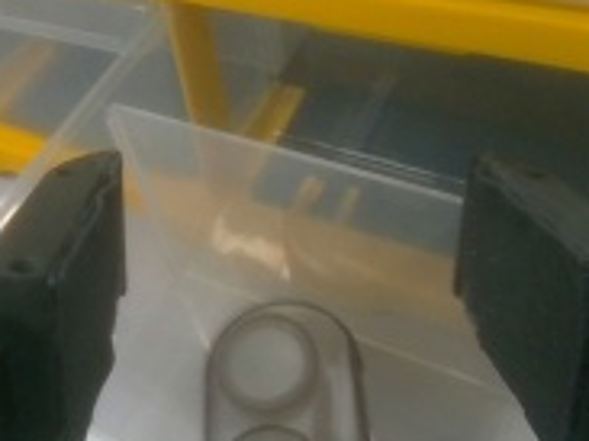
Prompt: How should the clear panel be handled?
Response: Hold it gently by its edges so that it doesn't get scratched or smudged.

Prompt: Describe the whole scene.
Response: Two dark gripper fingers frame a tilted clear panel above a pale grey surface. Yellow bars run behind the panel and along the top, and a dark rounded outline with ring shapes inside it is at the bottom.

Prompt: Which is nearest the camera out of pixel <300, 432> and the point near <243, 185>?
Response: The point near <243, 185>

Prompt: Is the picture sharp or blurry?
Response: The picture is rather soft and blurry, with little fine detail.

